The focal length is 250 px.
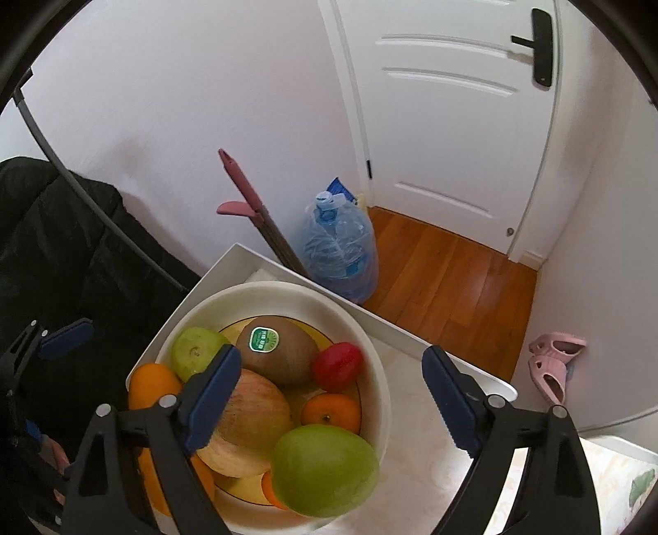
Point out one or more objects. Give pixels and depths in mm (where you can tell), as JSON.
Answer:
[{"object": "small red fruit", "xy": [338, 366], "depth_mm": 151}, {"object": "pink-handled mop", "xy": [255, 206], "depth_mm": 378}, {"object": "water jug", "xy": [341, 255]}, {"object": "large apple", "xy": [251, 420], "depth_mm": 114}, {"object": "white door", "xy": [444, 124], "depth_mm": 722}, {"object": "white table", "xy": [411, 333]}]

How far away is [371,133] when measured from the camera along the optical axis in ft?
3.106

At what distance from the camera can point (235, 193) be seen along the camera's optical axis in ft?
2.301

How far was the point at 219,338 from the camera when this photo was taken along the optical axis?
175 millimetres

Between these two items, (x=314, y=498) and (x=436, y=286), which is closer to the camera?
(x=314, y=498)

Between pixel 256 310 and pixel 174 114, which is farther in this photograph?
pixel 174 114

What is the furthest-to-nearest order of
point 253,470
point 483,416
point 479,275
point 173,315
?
point 479,275, point 173,315, point 253,470, point 483,416

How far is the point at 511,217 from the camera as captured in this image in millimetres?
835

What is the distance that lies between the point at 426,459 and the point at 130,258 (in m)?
0.527

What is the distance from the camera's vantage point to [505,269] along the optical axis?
96.4cm

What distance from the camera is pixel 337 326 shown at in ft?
0.581

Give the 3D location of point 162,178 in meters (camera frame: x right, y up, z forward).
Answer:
(-0.418, 0.255, 0.493)

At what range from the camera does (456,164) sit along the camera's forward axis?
32.78 inches

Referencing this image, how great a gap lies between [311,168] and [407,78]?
516mm

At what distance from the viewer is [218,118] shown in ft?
1.746

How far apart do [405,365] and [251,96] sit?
30.54 inches

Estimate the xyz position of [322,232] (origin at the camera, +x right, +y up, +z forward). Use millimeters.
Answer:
(-22, 146, 756)

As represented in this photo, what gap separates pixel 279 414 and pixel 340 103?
3.574ft
